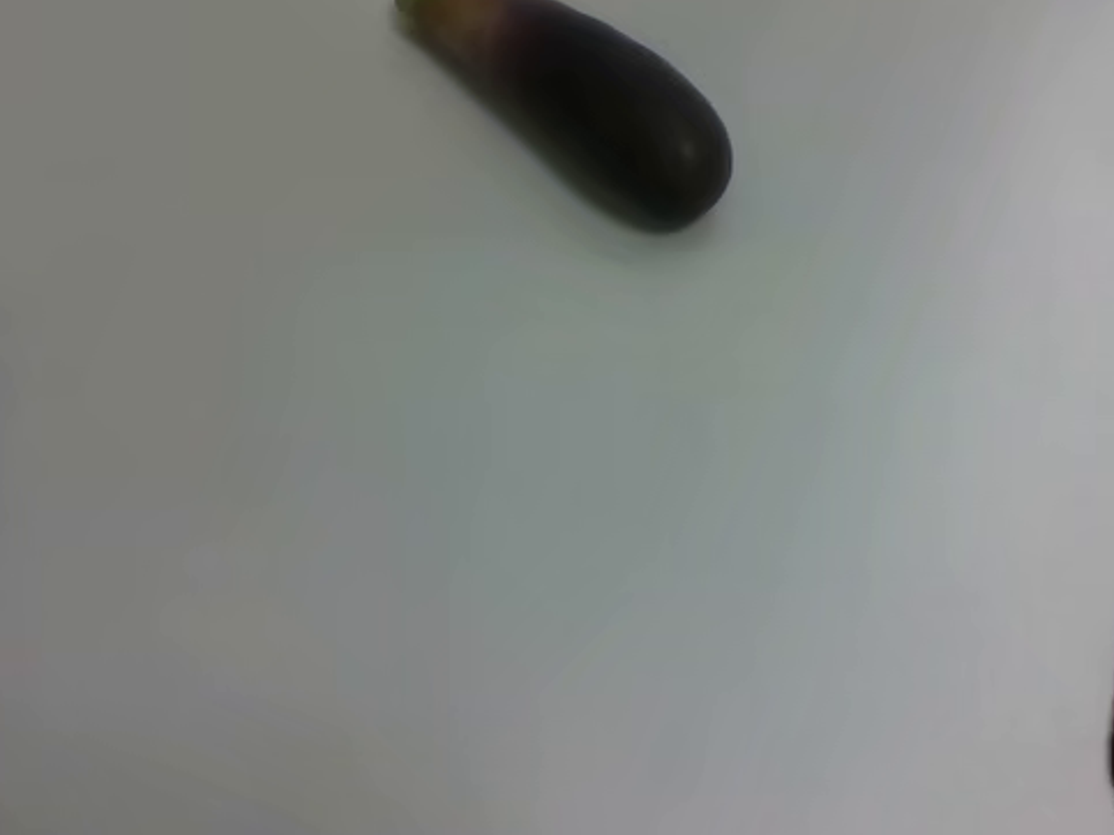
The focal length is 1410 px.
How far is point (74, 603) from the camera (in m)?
0.391
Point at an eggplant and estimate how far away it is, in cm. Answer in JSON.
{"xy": [568, 95], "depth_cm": 44.9}
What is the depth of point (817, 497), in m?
0.408
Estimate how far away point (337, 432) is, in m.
0.419
